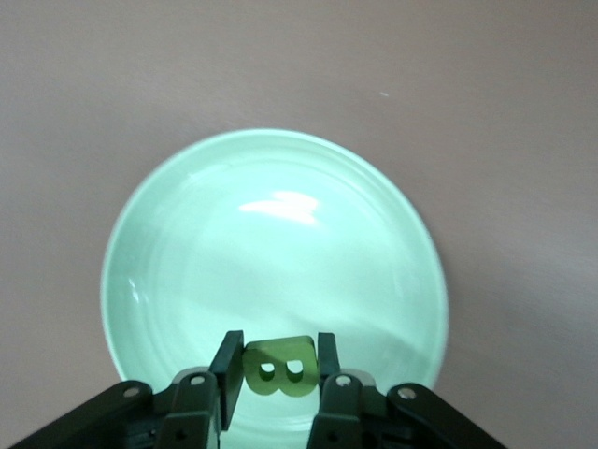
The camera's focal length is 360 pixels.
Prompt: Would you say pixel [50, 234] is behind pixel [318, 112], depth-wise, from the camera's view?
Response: yes

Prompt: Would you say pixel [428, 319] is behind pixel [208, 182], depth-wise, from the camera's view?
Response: no

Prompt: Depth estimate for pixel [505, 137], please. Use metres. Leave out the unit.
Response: 0.202

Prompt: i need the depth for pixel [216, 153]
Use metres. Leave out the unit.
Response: 0.212

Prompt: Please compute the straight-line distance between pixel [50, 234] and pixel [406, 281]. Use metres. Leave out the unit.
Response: 0.244

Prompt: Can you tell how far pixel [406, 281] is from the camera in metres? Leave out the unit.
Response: 0.202

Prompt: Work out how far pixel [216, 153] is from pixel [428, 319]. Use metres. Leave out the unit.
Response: 0.150

